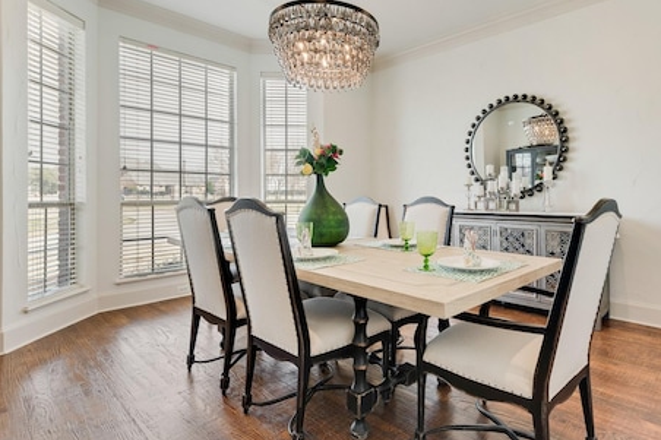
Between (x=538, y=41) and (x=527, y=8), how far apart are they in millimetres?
323

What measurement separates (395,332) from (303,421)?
62 cm

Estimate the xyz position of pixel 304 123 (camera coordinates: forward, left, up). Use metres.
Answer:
(4.73, 0.27, 1.17)

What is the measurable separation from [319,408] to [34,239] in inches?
102

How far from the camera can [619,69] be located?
2820 mm

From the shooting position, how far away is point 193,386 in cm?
235

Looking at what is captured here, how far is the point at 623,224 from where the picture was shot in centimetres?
289

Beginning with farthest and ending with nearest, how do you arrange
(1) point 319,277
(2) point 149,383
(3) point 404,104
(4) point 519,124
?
1. (3) point 404,104
2. (4) point 519,124
3. (2) point 149,383
4. (1) point 319,277

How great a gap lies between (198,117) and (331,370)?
3.10 m

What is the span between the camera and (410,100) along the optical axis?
4568 millimetres

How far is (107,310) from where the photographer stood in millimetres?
3897

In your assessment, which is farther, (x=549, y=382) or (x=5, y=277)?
(x=5, y=277)

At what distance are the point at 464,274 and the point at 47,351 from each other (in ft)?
9.44

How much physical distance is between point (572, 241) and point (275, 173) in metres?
3.92

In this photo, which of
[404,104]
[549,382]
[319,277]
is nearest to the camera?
[549,382]

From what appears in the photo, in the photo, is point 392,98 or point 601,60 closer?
point 601,60

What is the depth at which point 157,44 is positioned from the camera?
402 centimetres

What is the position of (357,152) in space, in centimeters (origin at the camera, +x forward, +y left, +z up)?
(497, -38, 87)

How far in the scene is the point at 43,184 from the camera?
3356mm

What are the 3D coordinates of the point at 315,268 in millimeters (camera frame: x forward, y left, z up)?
(1756, 52, -204)

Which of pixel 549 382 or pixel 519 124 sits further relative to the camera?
pixel 519 124

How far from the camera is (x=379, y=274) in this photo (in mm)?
1615

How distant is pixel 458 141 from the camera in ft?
13.4
